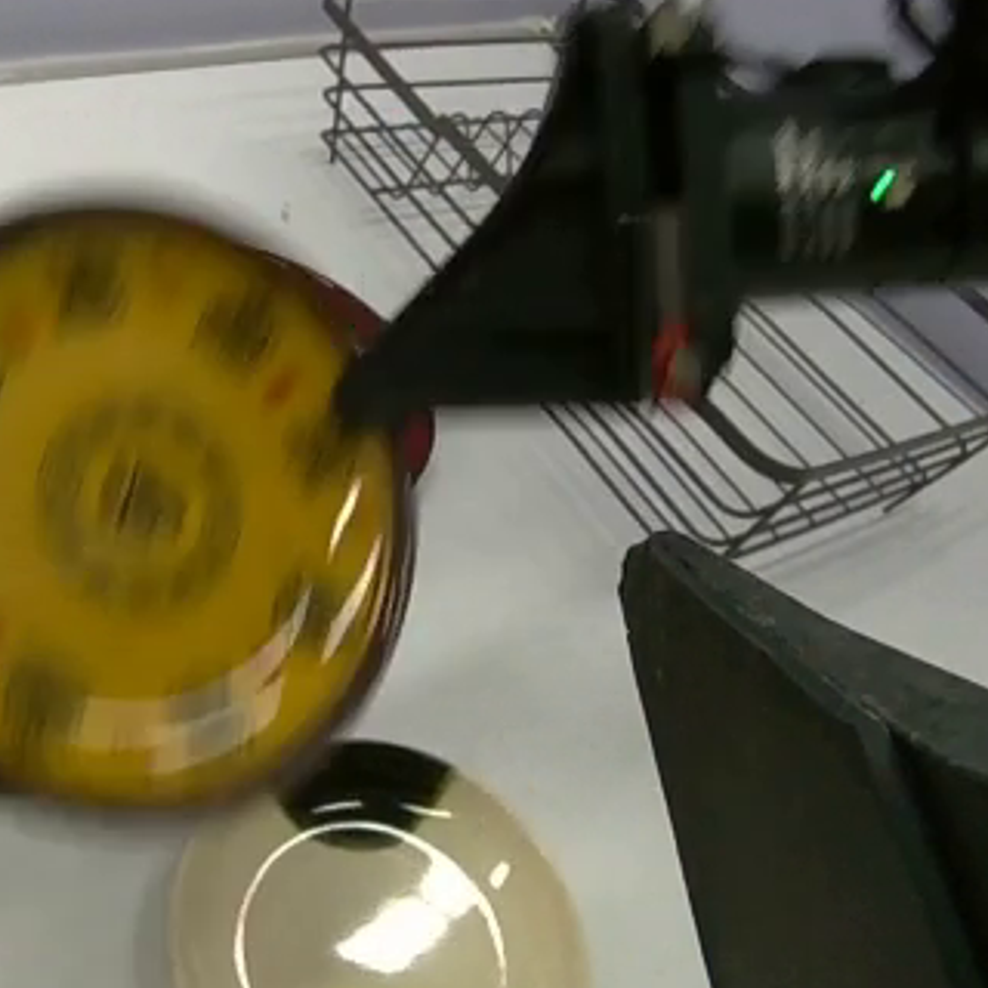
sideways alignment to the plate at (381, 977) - right by 2 cm
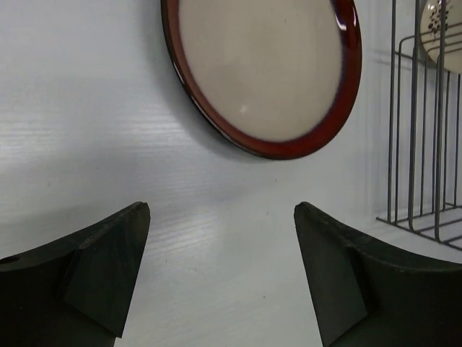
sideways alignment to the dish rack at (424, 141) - right by 27 cm
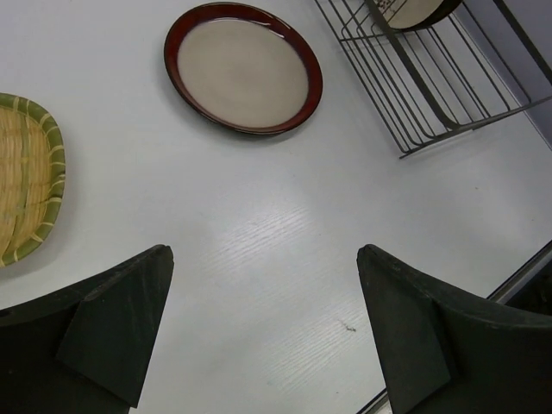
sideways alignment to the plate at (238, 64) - left by 4 cm
